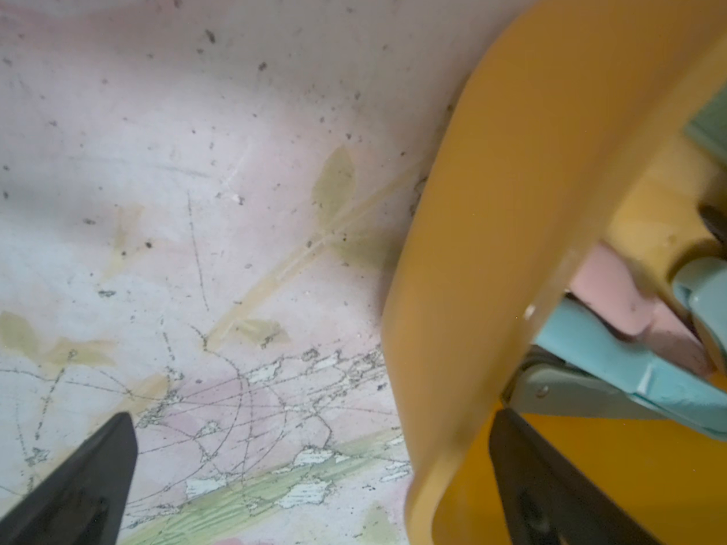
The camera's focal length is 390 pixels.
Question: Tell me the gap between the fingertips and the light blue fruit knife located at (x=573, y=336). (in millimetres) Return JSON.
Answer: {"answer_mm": 98}

